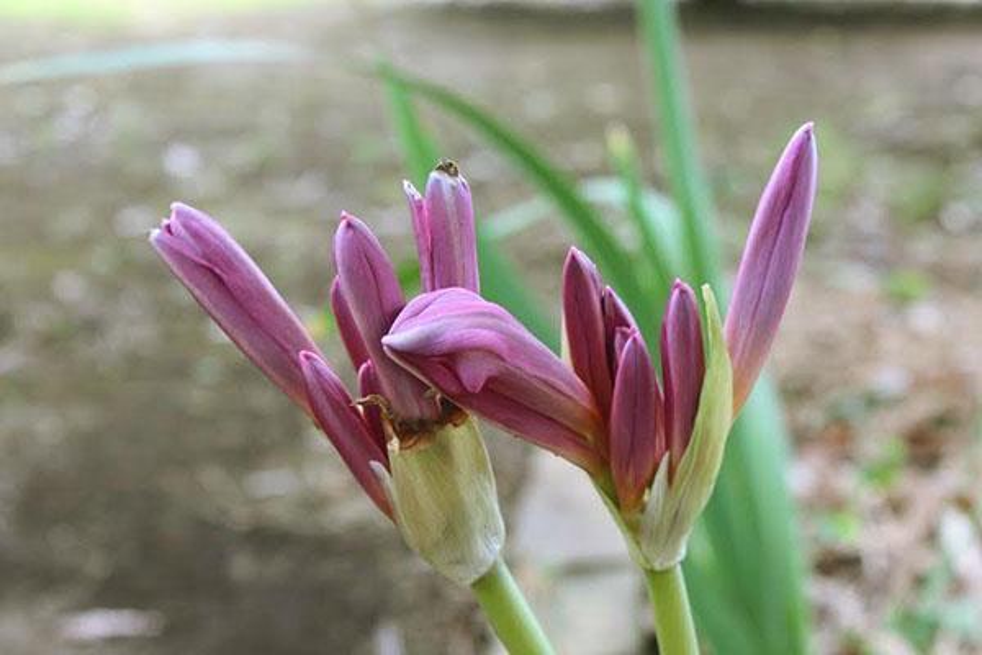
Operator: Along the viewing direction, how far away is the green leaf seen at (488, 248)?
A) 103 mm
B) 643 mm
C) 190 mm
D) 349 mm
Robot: B
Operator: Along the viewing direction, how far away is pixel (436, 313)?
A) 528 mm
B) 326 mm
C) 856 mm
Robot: B
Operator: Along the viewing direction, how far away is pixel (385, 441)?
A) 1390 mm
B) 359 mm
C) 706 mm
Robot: B
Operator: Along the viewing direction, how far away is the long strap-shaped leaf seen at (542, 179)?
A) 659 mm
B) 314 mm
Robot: A
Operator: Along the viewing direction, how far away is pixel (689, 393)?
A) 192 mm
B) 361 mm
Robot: B
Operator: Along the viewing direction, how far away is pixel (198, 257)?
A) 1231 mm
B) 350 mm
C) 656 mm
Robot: B
